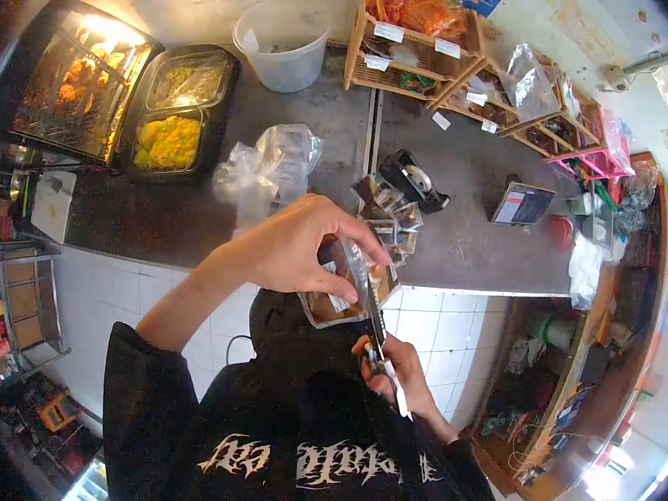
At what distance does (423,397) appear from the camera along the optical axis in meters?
0.278

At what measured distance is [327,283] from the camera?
0.223 metres

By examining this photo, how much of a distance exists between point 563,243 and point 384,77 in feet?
3.341

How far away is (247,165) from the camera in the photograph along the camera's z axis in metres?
0.569

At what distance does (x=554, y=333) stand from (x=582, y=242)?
0.905m

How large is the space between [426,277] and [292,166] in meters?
0.499

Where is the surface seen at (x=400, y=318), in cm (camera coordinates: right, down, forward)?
(42.6, 44.4, 159.1)

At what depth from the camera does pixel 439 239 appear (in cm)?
74.4

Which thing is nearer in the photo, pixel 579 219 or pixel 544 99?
pixel 544 99

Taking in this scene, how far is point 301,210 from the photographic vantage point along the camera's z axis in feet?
0.649

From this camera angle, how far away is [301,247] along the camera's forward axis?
0.662 feet

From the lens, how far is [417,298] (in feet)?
5.227

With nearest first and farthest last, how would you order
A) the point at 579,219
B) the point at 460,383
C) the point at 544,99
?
1. the point at 544,99
2. the point at 579,219
3. the point at 460,383

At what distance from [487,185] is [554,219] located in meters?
0.424

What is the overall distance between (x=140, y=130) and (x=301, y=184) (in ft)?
1.927

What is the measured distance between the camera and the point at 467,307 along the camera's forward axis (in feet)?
5.420

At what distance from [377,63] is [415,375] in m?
0.651

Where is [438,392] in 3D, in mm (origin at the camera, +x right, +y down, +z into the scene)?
(794, 1096, 1640)

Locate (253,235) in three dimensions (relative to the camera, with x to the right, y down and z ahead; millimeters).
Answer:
(-63, -12, 196)

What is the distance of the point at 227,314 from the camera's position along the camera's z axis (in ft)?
4.975

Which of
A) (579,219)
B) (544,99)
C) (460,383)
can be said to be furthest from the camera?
(460,383)

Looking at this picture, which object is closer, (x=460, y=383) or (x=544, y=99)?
(x=544, y=99)
